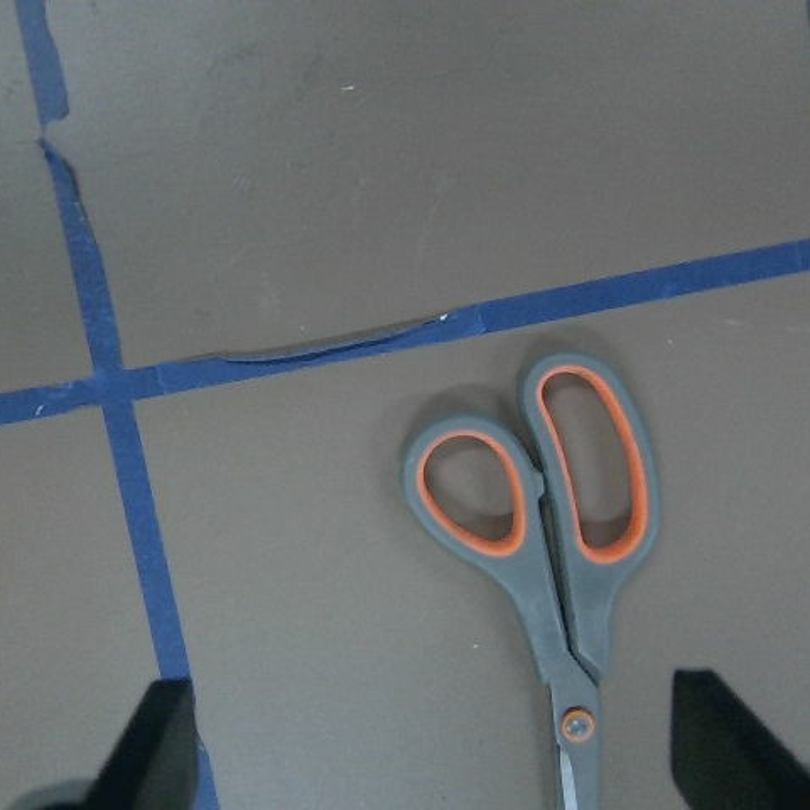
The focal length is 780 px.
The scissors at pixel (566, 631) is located 0.11 m from the end effector's fingertips.
